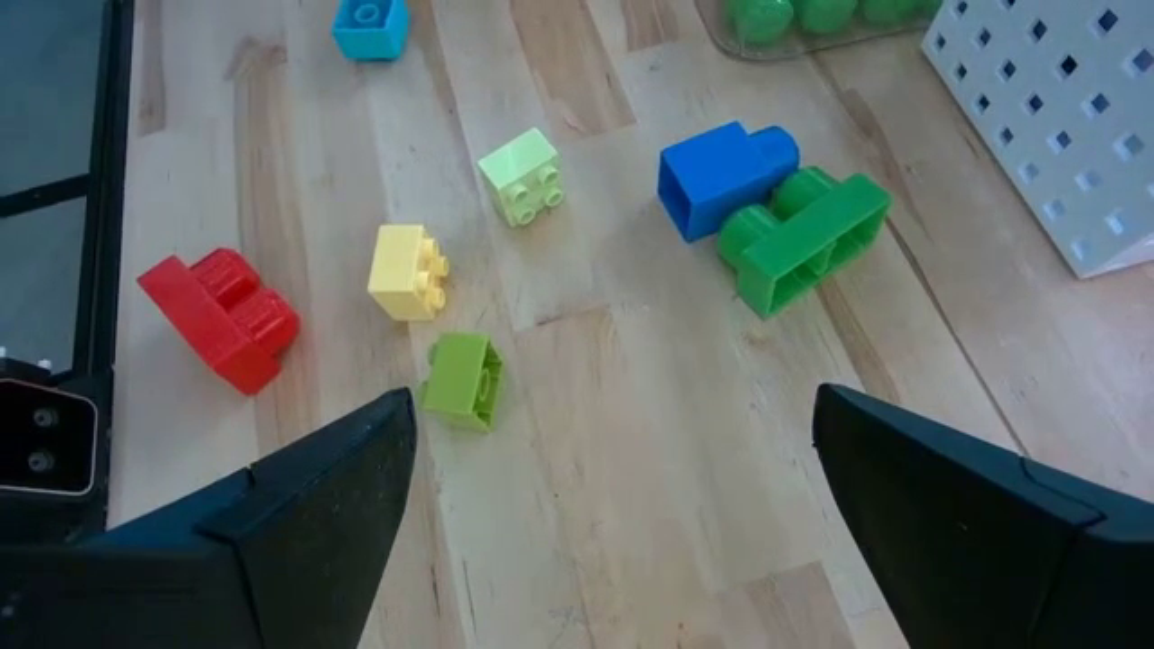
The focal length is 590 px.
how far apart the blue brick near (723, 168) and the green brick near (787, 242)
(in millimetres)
I get 43 millimetres.

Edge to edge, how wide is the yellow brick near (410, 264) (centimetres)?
It measures about 3.6 centimetres.

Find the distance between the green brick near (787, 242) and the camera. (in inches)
Looks like 9.1 inches.

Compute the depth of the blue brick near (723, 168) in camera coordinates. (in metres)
The camera is 0.249 metres from the blue brick near (723, 168).

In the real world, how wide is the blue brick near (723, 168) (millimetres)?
I'd put it at 35 millimetres.

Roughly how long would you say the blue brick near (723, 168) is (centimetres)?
That's around 6.1 centimetres.

